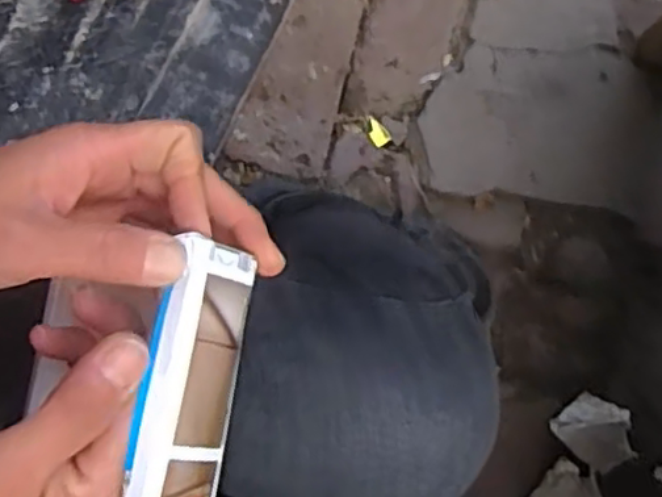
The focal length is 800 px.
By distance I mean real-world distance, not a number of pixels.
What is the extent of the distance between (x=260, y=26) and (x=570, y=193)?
1.246 feet

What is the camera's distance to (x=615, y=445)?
0.84 meters

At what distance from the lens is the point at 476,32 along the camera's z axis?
881mm

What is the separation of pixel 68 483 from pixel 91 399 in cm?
2.8

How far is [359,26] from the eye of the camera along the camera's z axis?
0.88 meters

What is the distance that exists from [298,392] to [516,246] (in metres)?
0.56

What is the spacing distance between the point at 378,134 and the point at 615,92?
265 mm

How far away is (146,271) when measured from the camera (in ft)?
0.94

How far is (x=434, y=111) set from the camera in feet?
2.90

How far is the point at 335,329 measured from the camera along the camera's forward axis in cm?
37.4

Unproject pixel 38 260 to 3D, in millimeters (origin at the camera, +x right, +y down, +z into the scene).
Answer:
(-103, 4, 277)

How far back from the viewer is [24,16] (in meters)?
0.83

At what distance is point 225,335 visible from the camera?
303mm

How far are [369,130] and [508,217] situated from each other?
0.572ft

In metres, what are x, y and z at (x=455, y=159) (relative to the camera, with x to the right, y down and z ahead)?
(0.134, -0.100, 0.882)

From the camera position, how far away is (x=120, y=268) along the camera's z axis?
0.928ft

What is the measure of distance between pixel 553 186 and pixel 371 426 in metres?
0.58

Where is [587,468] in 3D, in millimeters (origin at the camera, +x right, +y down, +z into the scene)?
(245, 205, 843)
